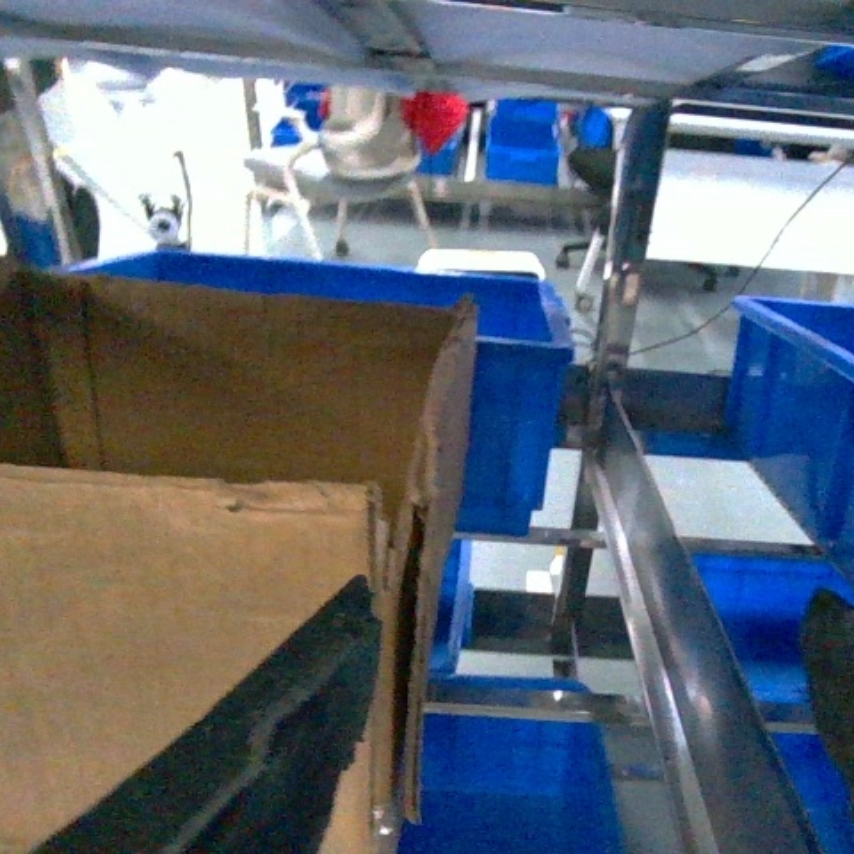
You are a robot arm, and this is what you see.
(1) By how much should the gripper move forward to bring its tips level with the box at [155, 605]?
Solution: It's 8.9 centimetres.
(2) I need the approach-axis distance from the fingertips to the slanted steel rail at [671, 623].
Solution: Looks like 30.5 centimetres.
(3) What side-to-side motion aligns the claw with the box at [155, 605]?
Solution: Something like 12.2 centimetres to the left.
(4) how much sideways and how much vertical for the gripper to target the slanted steel rail at [671, 623]
Solution: The offset is 9.8 centimetres to the right and 30.0 centimetres down.
